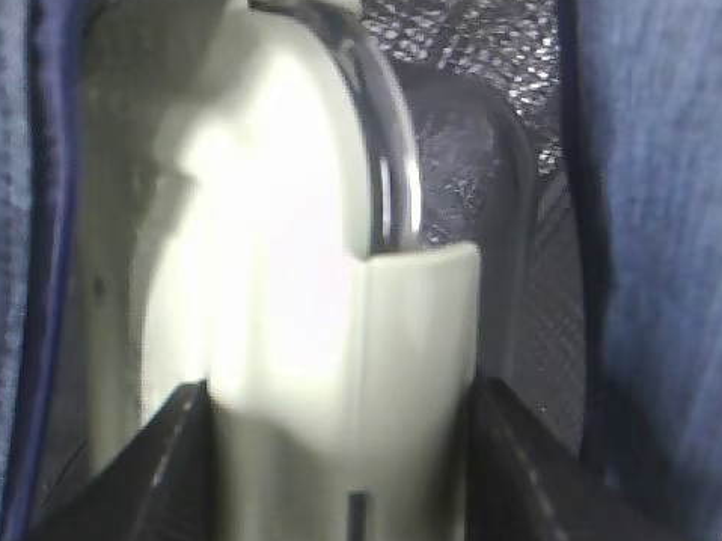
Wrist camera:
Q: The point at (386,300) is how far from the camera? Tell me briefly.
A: Around 3.6 inches.
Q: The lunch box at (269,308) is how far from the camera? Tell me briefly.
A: Around 3.8 inches.
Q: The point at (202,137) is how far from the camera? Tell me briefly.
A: Around 4.0 inches.
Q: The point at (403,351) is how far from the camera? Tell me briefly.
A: Around 3.6 inches.
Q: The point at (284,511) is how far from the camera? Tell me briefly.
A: Around 4.0 inches.
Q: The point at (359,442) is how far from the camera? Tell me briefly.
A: Around 3.8 inches.
